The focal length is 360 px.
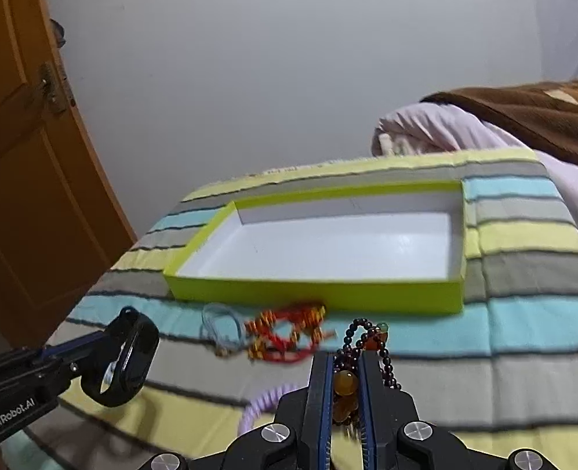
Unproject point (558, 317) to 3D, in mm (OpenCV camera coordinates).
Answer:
(179, 52, 185)

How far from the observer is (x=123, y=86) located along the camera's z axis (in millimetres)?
1232

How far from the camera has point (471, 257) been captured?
26.8 cm

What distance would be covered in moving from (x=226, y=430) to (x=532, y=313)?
22.2cm

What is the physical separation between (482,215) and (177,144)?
1.29 metres

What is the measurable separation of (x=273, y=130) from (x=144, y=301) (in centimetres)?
113.7

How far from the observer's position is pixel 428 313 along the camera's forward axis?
234 millimetres

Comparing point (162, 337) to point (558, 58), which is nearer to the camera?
point (162, 337)

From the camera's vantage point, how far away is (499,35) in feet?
4.18

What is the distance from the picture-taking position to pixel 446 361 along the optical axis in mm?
197

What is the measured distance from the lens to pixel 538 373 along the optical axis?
0.524 feet

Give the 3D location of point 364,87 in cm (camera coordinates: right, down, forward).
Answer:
(28.9, -61.1, 135.5)

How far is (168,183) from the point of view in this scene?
1.44 meters

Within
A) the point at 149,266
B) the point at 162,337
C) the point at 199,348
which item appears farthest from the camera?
the point at 149,266

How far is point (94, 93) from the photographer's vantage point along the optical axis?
48.07 inches

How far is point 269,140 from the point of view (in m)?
1.41

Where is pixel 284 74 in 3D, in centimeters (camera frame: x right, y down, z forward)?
(-3.5, -62.7, 130.1)

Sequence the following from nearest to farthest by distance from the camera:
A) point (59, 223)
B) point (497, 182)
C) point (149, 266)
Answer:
point (497, 182)
point (149, 266)
point (59, 223)

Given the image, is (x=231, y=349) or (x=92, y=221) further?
(x=92, y=221)

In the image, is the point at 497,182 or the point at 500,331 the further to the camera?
the point at 497,182

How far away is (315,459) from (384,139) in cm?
79.5

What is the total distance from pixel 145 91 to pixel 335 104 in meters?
0.77

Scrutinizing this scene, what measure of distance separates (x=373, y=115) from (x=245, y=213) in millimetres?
1140
